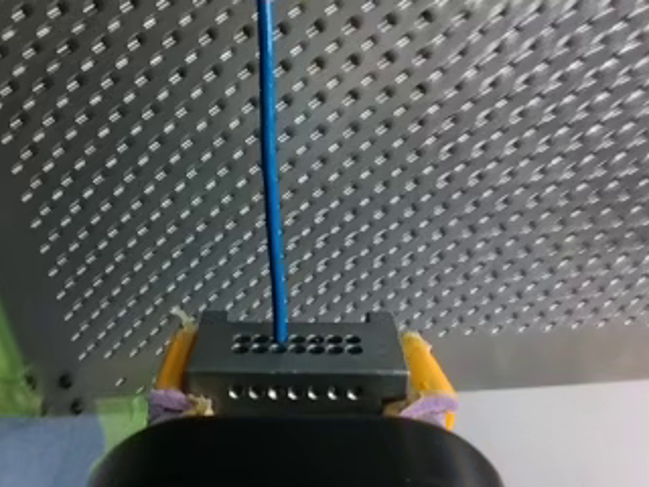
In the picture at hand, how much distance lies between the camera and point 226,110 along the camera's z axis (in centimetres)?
36.6

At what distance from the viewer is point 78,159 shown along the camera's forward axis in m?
0.378

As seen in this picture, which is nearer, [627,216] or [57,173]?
[57,173]

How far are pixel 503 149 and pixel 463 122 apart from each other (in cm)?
3.3

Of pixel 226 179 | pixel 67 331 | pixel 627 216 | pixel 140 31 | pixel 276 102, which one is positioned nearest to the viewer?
pixel 140 31

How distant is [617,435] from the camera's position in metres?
0.577

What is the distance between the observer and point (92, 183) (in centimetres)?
38.7

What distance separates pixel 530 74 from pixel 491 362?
0.759 ft

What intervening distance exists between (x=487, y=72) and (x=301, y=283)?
18.5 centimetres

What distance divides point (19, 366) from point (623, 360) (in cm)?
48.0

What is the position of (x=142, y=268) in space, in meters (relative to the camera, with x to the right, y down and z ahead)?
(-0.128, 0.018, 0.426)

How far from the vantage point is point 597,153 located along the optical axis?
0.397 metres

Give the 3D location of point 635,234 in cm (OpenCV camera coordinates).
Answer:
(21.2, -0.6, 43.3)

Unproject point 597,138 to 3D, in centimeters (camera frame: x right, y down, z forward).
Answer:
(16.8, -6.4, 39.2)

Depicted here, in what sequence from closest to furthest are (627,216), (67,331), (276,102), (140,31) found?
(140,31) < (276,102) < (627,216) < (67,331)

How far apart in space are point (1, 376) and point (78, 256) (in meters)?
0.142

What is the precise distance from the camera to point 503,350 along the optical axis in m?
0.487

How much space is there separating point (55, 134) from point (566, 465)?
537 mm

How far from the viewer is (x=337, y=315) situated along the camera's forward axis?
1.500 ft

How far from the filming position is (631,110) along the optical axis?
382 millimetres

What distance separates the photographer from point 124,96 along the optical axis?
1.176ft

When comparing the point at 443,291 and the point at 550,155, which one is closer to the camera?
the point at 550,155

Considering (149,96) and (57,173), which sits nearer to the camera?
(149,96)
